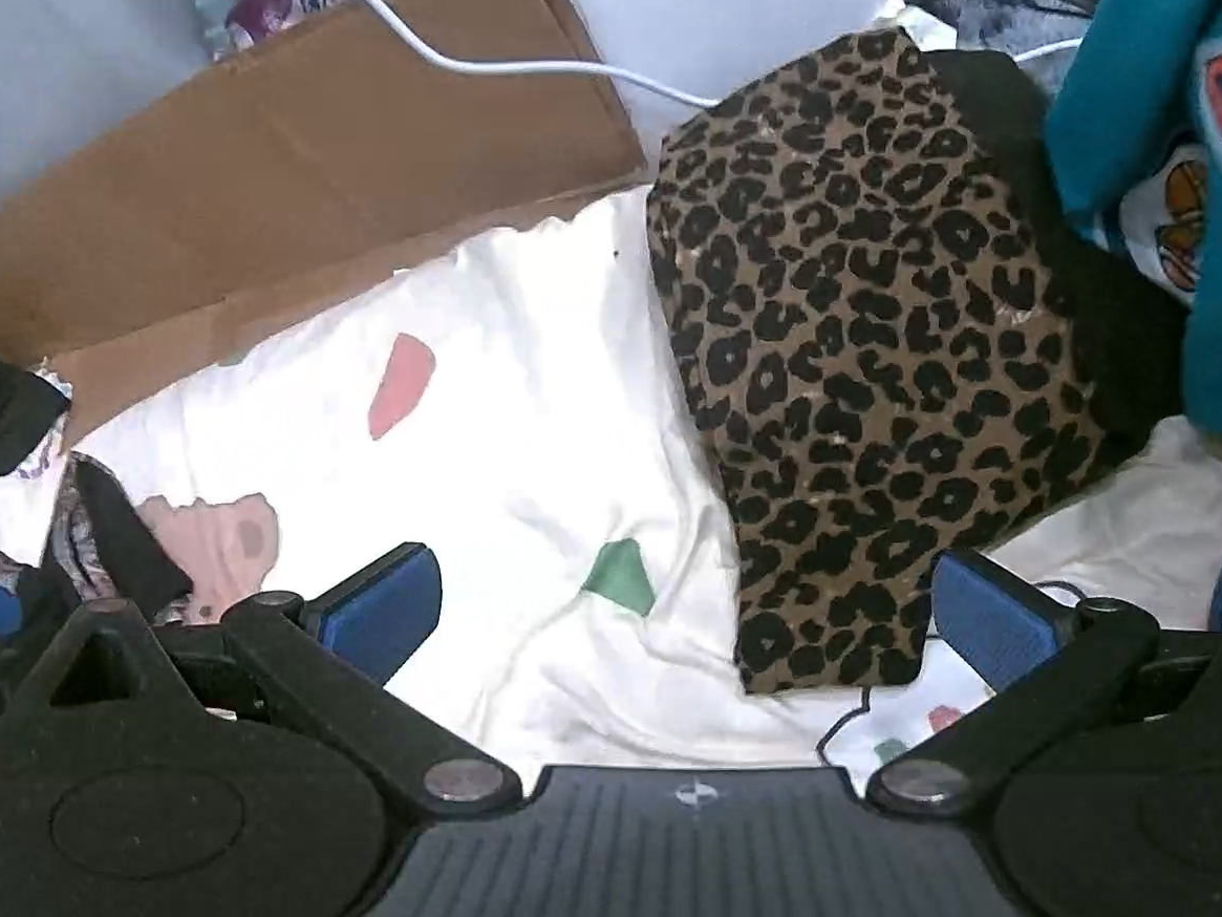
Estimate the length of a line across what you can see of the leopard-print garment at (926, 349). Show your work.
True size: about 21.5 cm
Endpoints: (687, 401), (1066, 319)
Apparent size = sqrt((1066 - 687)^2 + (401 - 319)^2) = 388 px
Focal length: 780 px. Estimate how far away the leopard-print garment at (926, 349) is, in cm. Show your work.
Depth = focal length * true size / apparent size = 780 * 21.5 / 388 = 43.2 cm
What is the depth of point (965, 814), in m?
0.055
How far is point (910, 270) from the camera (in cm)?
41.9
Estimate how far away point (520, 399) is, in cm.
53.0
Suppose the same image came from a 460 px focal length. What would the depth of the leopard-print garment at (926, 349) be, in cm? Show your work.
Depth = focal length * true size / apparent size = 460 * 21.5 / 388 = 25.5 cm
